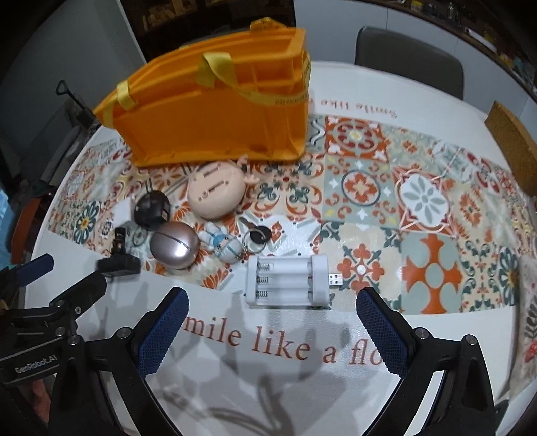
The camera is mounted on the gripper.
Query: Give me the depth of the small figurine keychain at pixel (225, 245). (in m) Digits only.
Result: 0.190
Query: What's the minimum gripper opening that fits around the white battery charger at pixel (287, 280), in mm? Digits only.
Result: 50
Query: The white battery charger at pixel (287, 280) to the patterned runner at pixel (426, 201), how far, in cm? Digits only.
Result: 20.3
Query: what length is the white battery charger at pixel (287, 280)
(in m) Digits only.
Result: 0.075
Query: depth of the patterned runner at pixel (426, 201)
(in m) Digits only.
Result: 0.209
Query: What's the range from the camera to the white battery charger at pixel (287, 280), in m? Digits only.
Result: 0.191
